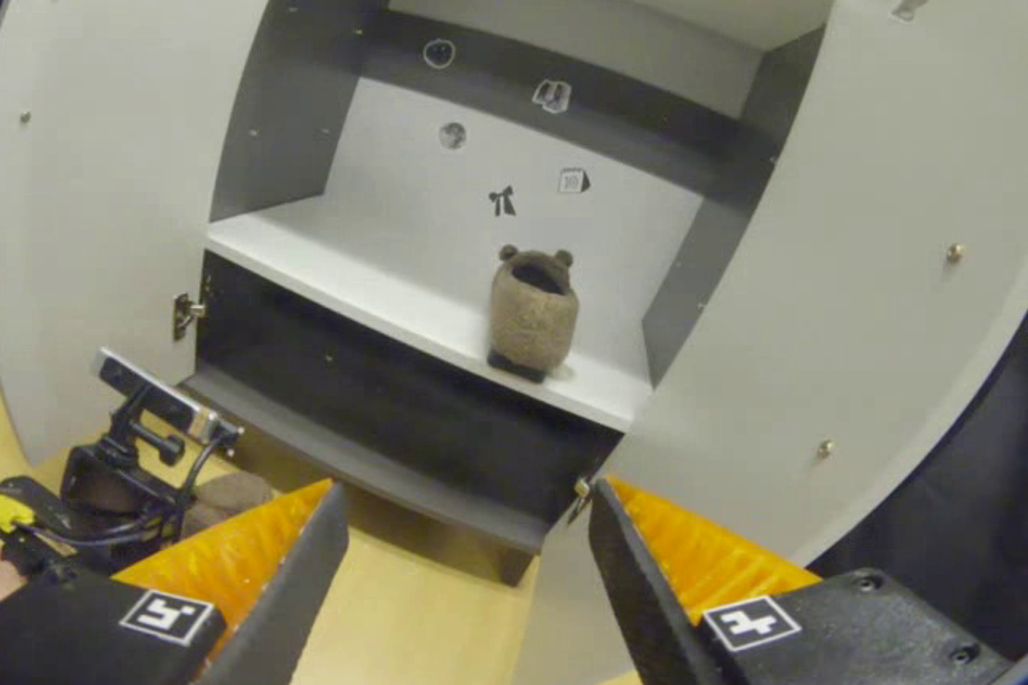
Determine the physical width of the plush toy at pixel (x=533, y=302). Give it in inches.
about 2.8 inches
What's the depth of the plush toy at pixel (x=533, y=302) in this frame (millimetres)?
about 402 millimetres
